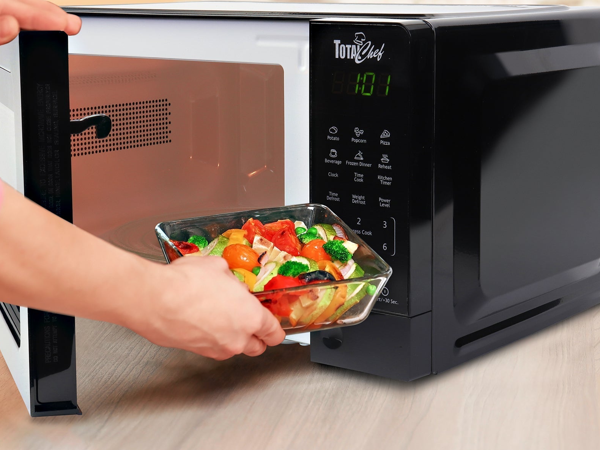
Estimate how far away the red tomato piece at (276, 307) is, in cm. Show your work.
Endpoints: (260, 301), (294, 301)
Physical size ≈ 2.4 cm
Apparent size = 294 - 260 = 34 px
Focal length ≈ 830 px
Depth = focal length × physical size / apparent size = 830 × 2.4 / 34 = 58.6 cm
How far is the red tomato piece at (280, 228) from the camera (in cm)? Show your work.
Endpoints: (265, 230), (295, 227)
Physical size ≈ 2.4 cm
Apparent size = √((295 - 265)² + (230 - 227)²) = 30 px
Depth = focal length × physical size / apparent size = 830 × 2.4 / 30 = 66.4 cm
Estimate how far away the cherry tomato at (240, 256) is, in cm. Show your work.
Endpoints: (222, 256), (258, 256)
Physical size ≈ 2.8 cm
Apparent size = 258 - 222 = 36 px
Depth = focal length × physical size / apparent size = 830 × 2.8 / 36 = 64.6 cm
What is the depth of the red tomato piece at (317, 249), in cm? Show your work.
Endpoints: (301, 254), (329, 254)
Physical size ≈ 2.1 cm
Apparent size = 329 - 301 = 28 px
Depth = focal length × physical size / apparent size = 830 × 2.1 / 28 = 62.2 cm
